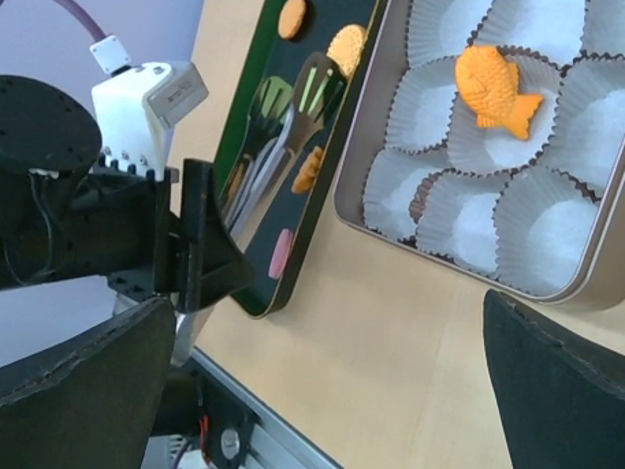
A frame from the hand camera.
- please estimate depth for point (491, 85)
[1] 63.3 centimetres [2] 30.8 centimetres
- [2]
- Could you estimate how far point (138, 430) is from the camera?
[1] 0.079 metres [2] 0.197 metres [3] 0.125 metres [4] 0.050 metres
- [3]
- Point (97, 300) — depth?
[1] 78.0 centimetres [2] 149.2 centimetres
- [1]
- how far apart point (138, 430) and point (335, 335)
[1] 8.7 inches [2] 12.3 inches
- [2]
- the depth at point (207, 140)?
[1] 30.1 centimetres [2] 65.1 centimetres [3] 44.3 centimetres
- [2]
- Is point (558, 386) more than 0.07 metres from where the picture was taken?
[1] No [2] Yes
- [2]
